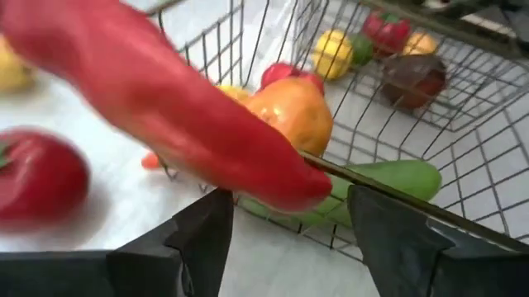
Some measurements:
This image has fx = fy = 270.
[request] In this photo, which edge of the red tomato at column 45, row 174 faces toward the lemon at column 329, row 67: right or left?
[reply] right
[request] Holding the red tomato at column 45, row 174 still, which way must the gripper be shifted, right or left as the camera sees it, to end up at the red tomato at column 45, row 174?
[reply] left
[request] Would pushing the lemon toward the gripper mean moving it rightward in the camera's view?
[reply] no
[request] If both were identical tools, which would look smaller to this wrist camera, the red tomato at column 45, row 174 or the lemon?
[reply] the lemon
